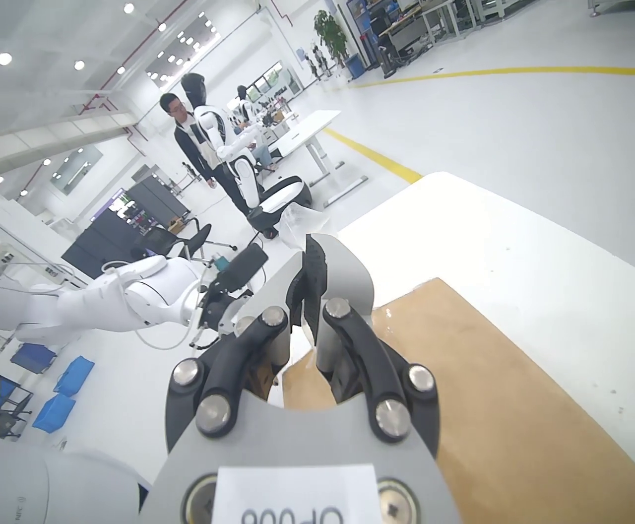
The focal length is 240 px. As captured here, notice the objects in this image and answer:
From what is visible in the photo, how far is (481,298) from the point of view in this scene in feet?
1.23

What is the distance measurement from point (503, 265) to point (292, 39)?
7174 millimetres

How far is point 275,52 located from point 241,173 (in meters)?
5.63

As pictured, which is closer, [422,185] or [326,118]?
[422,185]

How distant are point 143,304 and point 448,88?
3.26m

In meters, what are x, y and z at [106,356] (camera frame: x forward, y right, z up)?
(2.682, -2.428, -1.266)

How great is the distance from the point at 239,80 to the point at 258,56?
2.432 feet

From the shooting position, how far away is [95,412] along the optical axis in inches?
80.46

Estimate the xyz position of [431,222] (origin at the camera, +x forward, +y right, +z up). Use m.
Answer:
(0.550, 0.285, 0.066)

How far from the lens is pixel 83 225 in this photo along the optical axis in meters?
5.09

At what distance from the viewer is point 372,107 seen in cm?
326.4

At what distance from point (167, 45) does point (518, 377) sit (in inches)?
311.95

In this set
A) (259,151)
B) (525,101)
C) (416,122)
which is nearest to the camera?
(525,101)

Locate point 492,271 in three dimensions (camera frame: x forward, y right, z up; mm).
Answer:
(390, 313, -36)

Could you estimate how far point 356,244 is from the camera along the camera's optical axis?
65.5cm

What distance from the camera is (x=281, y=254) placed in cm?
214.2

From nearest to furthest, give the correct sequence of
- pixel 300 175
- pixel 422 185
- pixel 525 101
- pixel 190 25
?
pixel 422 185 → pixel 525 101 → pixel 300 175 → pixel 190 25

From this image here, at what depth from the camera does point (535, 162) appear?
1.22 meters

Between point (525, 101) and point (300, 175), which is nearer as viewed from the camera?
point (525, 101)

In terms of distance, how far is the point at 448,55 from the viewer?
120.32 inches

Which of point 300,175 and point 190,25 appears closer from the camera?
point 300,175

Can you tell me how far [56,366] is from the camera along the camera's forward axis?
322.5 cm

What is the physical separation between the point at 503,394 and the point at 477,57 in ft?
12.32
